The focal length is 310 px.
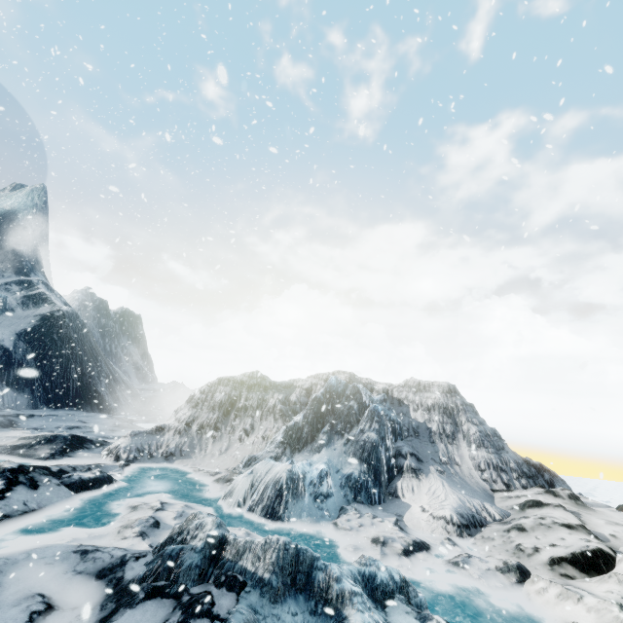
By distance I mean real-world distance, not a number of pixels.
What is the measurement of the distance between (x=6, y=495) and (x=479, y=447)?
717 inches

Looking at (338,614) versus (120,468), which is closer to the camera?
(338,614)

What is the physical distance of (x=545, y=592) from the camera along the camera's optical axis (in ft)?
23.0

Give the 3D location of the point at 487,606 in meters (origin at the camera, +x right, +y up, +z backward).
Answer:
(3.92, -6.58, -6.94)

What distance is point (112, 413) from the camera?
1272 inches

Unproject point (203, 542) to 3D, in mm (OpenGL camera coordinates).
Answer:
(-2071, -4450, -5996)

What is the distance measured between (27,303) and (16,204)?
1009 inches

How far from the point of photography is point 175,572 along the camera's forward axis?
18.0 feet

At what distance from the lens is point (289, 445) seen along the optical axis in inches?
593

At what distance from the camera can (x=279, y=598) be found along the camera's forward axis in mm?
5246

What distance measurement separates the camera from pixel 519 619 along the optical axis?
6.65 meters

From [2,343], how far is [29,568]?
32184 mm

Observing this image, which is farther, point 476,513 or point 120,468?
point 120,468

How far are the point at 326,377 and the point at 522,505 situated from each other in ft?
43.4

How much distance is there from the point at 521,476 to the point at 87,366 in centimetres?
3906

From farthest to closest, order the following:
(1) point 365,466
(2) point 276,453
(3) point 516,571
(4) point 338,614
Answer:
(2) point 276,453 > (1) point 365,466 > (3) point 516,571 > (4) point 338,614

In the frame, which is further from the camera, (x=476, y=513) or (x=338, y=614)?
(x=476, y=513)

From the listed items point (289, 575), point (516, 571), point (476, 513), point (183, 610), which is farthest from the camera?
point (476, 513)

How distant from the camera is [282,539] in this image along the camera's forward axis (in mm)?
5965

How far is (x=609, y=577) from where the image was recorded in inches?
275

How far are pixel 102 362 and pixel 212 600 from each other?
39.0 metres

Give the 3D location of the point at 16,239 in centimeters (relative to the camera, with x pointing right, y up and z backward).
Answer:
(-4200, 1017, -4428)

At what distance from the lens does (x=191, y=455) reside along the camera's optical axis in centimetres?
1634
